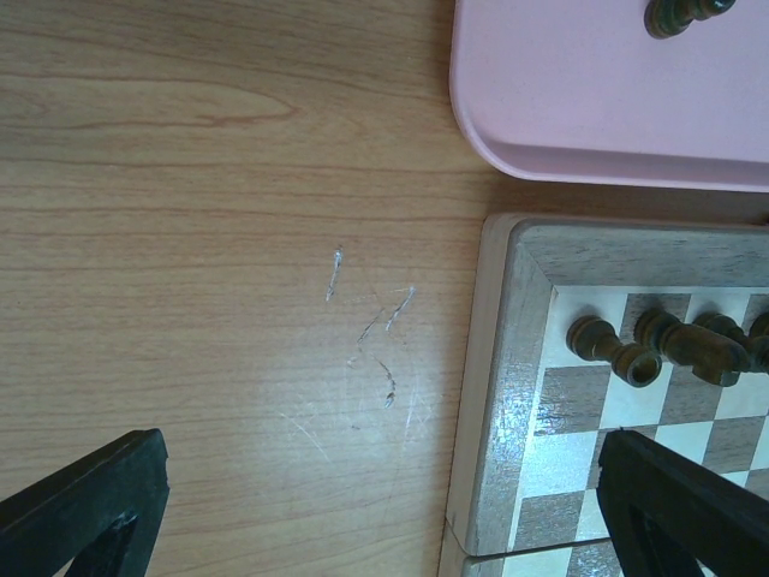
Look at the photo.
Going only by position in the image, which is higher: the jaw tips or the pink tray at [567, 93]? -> the pink tray at [567, 93]
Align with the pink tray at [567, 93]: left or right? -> right
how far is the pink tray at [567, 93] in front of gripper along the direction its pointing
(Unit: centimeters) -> 11.8
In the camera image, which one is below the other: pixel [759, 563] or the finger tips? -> pixel [759, 563]
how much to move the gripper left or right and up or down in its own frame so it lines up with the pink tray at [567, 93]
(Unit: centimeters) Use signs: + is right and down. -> [6.9, -6.5]
